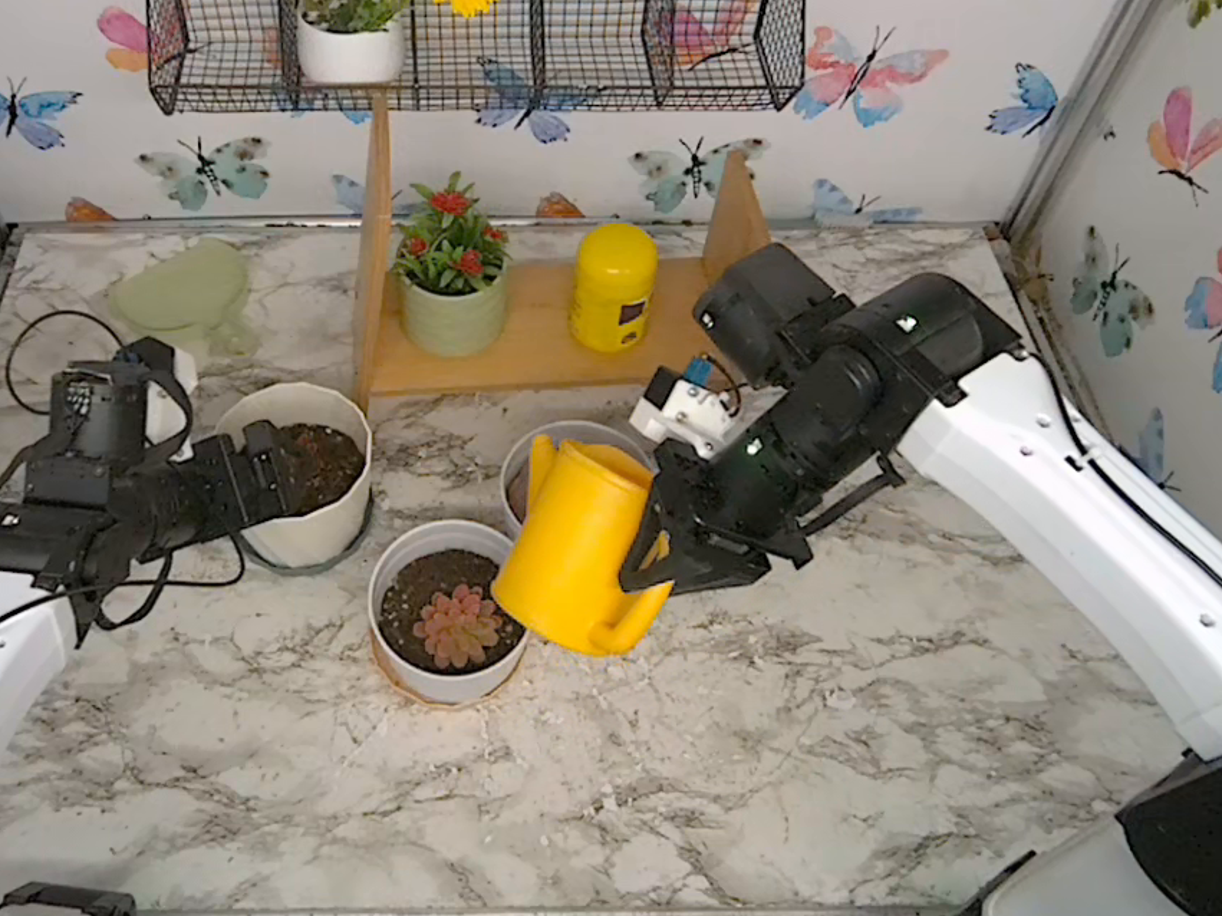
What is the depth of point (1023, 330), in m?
1.15
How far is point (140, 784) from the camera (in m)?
0.85
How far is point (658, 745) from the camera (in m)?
0.87
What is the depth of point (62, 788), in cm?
85.0
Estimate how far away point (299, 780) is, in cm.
85.3
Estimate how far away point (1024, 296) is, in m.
1.20
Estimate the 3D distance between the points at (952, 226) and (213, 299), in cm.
85.0
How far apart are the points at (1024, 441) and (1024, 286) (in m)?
0.84
